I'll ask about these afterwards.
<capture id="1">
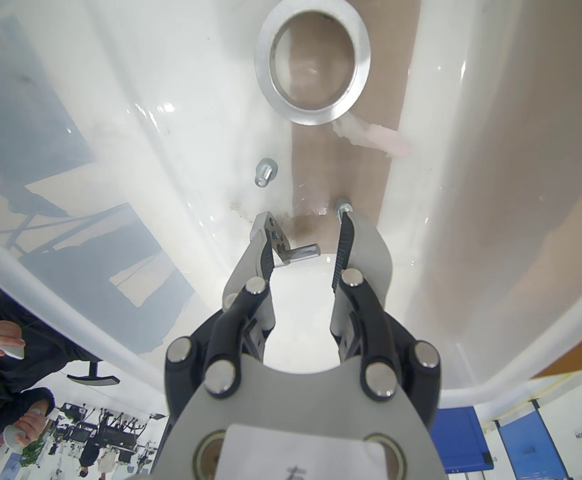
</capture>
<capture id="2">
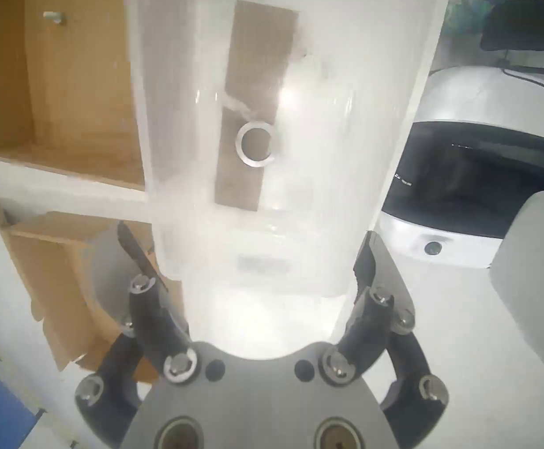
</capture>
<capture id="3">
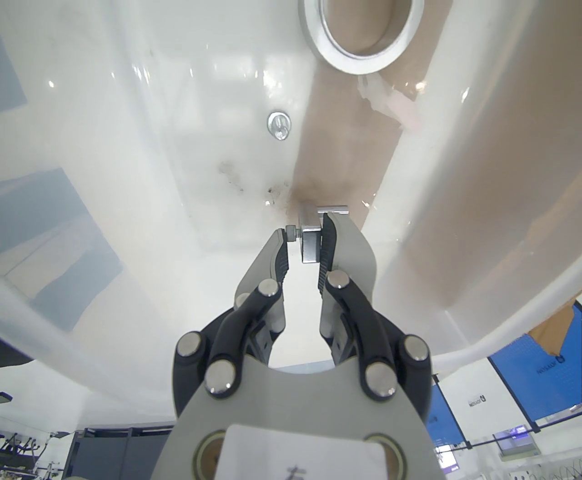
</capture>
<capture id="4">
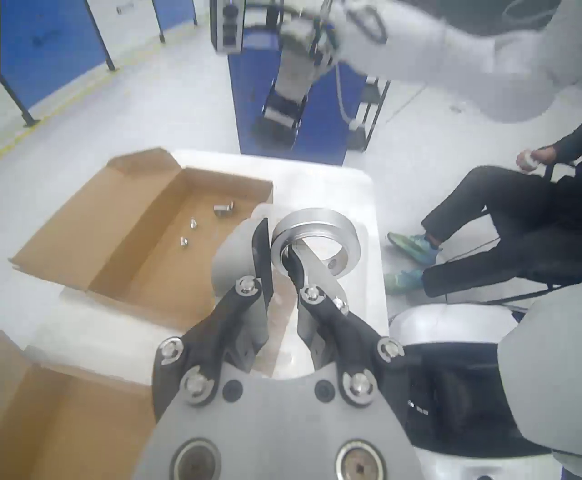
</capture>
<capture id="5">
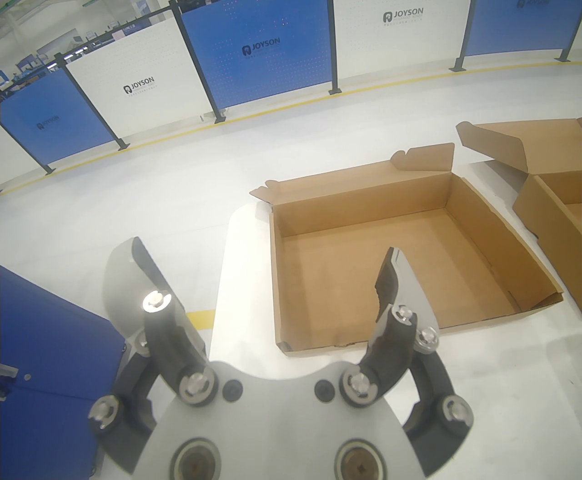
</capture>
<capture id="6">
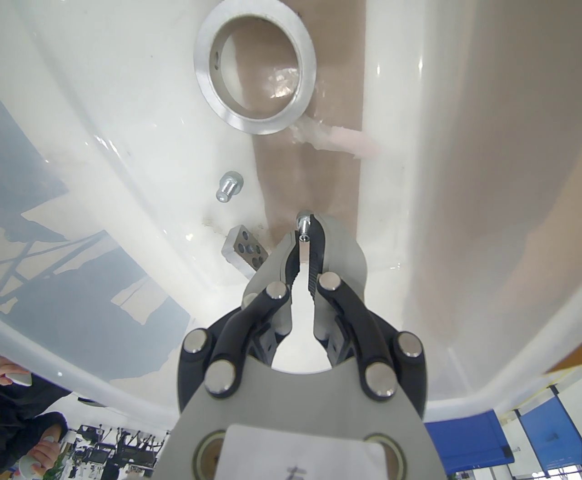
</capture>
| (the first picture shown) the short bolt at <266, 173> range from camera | 13 centimeters. |
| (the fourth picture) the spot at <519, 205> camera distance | 80 centimeters. |
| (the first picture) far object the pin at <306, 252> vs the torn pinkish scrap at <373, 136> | The pin. |
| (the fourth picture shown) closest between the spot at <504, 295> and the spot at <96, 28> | The spot at <504, 295>. |
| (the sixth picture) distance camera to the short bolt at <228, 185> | 13 centimeters. |
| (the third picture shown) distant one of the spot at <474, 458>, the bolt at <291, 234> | The spot at <474, 458>. |
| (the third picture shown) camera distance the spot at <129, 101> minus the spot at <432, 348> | -5 centimeters. |
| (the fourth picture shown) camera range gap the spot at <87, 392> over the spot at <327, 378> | 24 centimeters. |
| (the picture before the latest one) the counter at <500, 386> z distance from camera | 22 centimeters. |
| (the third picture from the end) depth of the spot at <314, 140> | 121 centimeters. |
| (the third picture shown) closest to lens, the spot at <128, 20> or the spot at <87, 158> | The spot at <128, 20>. |
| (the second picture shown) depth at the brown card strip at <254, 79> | 22 centimeters. |
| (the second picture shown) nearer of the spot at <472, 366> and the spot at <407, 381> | The spot at <407, 381>. |
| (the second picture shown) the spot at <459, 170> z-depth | 62 centimeters. |
